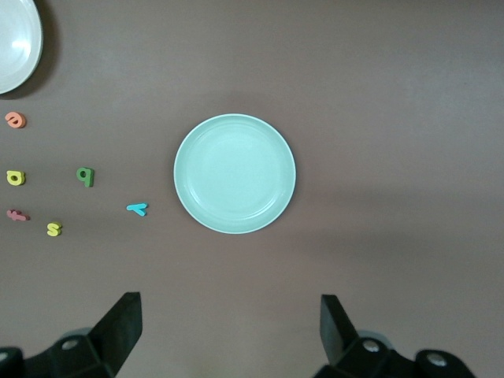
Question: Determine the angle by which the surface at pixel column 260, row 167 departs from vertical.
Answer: 89 degrees

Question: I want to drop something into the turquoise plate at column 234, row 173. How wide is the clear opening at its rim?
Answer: 0.19 metres

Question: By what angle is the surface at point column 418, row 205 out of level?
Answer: 0 degrees

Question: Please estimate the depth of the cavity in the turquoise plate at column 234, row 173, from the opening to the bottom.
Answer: 0.02 metres

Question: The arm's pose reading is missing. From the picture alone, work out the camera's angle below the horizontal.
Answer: 77 degrees

